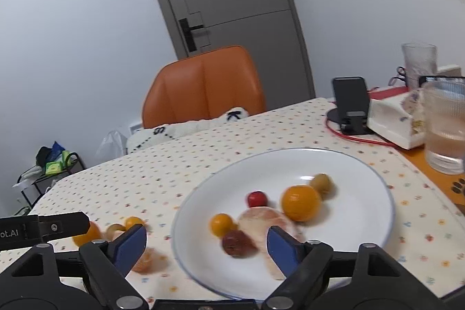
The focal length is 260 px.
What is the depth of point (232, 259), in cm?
22.9
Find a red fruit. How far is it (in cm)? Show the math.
Position in the image: (258, 198)
Edge pixels: (246, 199), (267, 198)
Size in pixels = √((267 - 246)² + (199 - 198)²) = 21 px
Physical size ≈ 2.2 cm
Depth = focal length · physical size / size in pixels = 260 · 2.2 / 21 = 27.2 cm
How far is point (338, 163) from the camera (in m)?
0.257
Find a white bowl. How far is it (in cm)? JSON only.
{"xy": [357, 214], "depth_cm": 20.9}
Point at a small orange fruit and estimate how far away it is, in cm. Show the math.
Position in the image: (300, 202)
Edge pixels: (300, 185), (300, 221)
Size in pixels = 221 - 185 = 36 px
Physical size ≈ 3.4 cm
Depth = focal length · physical size / size in pixels = 260 · 3.4 / 36 = 24.6 cm
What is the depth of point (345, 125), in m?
0.370
